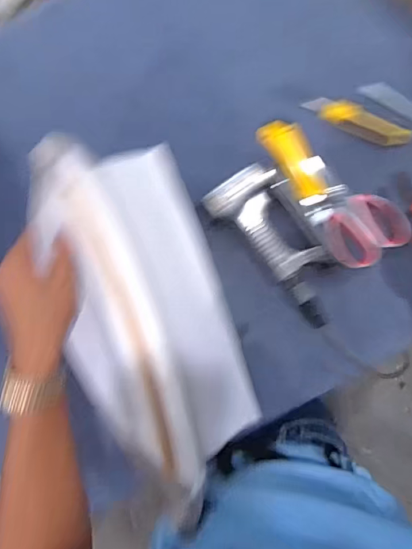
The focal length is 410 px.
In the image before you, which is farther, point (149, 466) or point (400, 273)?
point (400, 273)

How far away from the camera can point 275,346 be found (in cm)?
65.5

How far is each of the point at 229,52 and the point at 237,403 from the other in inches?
26.92

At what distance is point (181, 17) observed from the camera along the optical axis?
76.9 centimetres

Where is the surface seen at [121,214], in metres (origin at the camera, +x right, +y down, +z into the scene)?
(-0.094, -0.068, 0.457)

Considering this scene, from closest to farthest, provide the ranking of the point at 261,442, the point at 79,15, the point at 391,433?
the point at 261,442
the point at 79,15
the point at 391,433

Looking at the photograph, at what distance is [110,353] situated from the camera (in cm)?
44.2

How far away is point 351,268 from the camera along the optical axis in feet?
2.051

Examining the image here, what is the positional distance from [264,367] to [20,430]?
37.5cm

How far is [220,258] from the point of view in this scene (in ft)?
2.034

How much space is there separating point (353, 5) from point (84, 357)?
0.786m

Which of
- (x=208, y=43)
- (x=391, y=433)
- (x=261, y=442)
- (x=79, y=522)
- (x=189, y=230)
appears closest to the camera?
(x=79, y=522)

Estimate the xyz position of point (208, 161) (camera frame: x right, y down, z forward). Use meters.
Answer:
(0.006, -0.250, 0.889)

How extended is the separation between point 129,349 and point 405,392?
120.6 centimetres

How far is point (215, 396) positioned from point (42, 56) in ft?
2.013

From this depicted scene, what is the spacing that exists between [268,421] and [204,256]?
12.24 inches

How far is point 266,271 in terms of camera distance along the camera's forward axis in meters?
0.627

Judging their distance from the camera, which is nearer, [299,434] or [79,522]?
[79,522]

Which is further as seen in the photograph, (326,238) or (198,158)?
(198,158)

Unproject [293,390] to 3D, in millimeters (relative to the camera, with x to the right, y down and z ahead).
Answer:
(137, 178, 669)

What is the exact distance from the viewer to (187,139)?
86.6cm

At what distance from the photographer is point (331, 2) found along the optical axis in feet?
2.467

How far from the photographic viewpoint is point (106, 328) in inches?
17.40
